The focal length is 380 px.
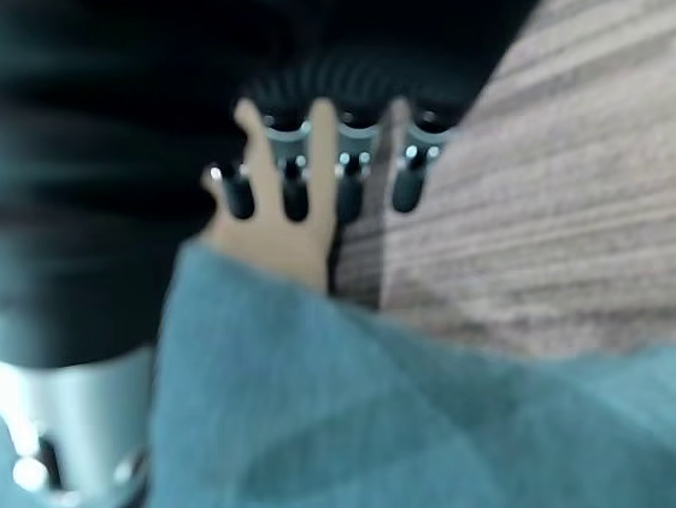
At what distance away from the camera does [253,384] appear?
0.107m

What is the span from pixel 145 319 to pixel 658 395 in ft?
0.722

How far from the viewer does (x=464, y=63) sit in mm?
75

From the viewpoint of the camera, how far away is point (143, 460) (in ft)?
0.241

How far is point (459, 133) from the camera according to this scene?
1.483 ft

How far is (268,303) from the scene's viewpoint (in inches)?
5.18

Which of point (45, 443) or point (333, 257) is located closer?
point (45, 443)

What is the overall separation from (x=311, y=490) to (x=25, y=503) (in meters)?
0.108

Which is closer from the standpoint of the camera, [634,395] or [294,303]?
[294,303]

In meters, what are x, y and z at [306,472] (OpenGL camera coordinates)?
(-0.007, -0.052, -0.088)

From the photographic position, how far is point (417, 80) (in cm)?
7.8

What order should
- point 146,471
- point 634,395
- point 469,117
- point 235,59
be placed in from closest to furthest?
point 235,59
point 146,471
point 634,395
point 469,117

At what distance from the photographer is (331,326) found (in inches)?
4.99

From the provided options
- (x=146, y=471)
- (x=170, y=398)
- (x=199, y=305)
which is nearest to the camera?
(x=146, y=471)

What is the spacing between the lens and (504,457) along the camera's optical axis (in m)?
0.105

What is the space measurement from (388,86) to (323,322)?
3.02 inches

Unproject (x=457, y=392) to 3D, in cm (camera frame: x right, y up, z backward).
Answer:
(3.8, -4.4, -12.0)

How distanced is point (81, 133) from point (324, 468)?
84mm

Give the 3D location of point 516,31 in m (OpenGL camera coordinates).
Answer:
(0.033, 0.041, -0.073)

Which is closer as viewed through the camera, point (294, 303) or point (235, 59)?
point (235, 59)

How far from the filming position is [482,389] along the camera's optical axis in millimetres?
126

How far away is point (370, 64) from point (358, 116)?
0.048 metres

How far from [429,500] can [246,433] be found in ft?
0.154
